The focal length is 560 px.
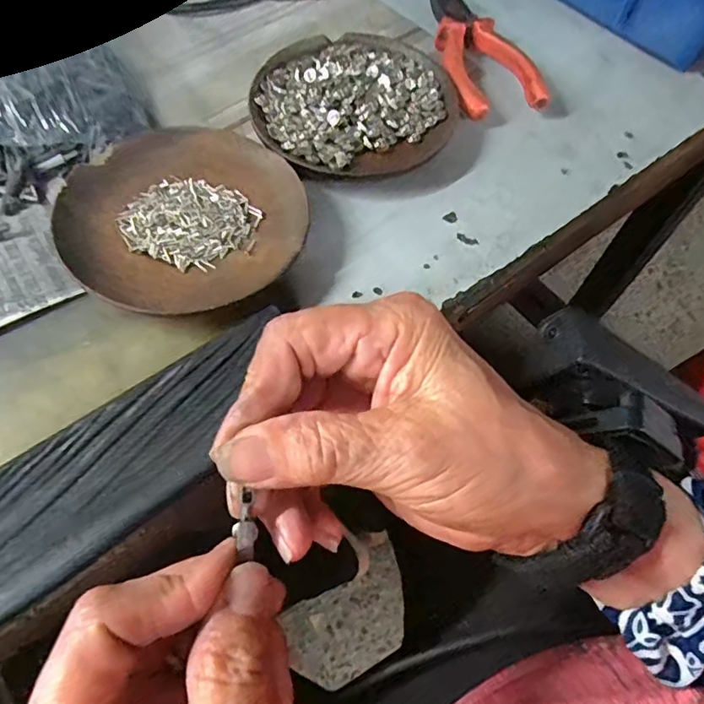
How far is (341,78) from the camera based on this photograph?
0.31 m

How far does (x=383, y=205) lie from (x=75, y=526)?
0.20 meters

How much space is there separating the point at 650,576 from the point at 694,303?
3.527 ft

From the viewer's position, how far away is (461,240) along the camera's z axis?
286 mm

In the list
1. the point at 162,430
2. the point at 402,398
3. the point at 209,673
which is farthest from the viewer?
the point at 162,430

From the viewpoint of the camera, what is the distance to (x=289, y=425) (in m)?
0.16

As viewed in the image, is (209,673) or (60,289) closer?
(209,673)

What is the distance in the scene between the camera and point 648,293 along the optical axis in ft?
3.65

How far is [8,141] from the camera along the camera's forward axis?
0.28m

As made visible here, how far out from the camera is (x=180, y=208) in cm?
27.1

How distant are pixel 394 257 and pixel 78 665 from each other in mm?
209

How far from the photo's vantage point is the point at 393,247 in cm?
28.2

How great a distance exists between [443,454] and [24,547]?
6.10 inches

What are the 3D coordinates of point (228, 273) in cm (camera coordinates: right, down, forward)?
(-5.7, -3.6, 25.8)

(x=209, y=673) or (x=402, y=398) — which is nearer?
(x=209, y=673)

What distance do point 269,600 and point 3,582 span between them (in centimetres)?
10.0

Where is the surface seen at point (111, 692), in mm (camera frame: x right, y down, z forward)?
(-59, 84, 137)

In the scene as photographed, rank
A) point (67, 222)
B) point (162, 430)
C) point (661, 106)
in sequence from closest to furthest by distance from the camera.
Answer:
point (162, 430), point (67, 222), point (661, 106)

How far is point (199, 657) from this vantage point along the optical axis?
0.485 ft

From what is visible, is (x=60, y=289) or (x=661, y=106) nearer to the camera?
(x=60, y=289)

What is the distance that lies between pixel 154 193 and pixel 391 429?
18.9cm

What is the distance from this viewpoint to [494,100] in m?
0.34

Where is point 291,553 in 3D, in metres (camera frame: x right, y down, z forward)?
(-0.019, 0.062, 0.171)
